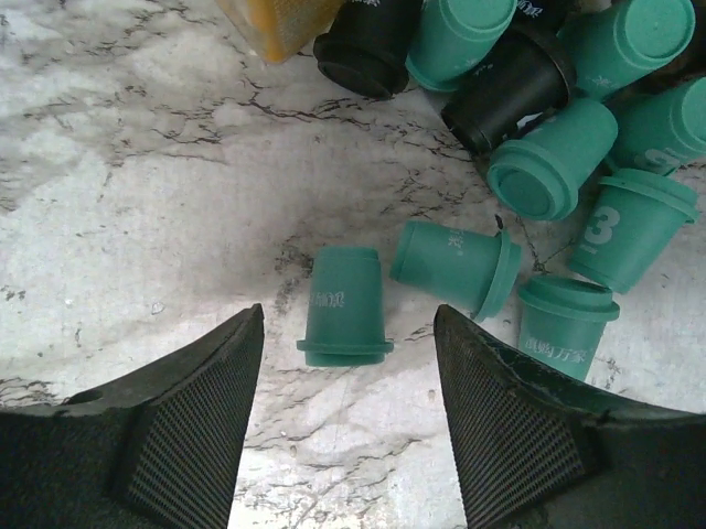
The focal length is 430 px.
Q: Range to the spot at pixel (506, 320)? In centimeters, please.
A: 18.6 centimeters
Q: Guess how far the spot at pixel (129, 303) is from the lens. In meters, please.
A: 0.177 meters
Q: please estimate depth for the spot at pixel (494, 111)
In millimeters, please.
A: 156 millimeters
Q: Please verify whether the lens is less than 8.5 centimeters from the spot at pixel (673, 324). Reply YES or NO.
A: NO
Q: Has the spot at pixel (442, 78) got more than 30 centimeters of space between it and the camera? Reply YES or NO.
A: NO
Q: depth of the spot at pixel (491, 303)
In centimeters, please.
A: 15.3 centimeters
